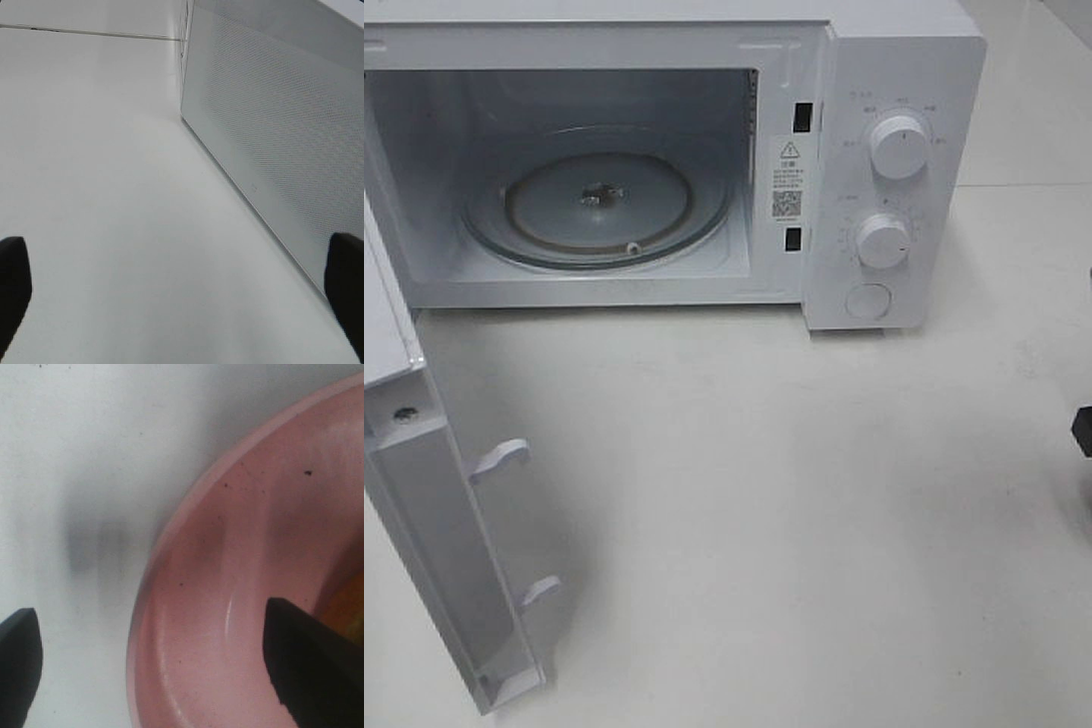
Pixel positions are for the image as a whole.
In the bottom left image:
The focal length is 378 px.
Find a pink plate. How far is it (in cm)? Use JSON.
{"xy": [221, 613], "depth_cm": 16.0}
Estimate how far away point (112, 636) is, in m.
0.154
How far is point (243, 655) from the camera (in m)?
0.163
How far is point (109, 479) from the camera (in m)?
0.137
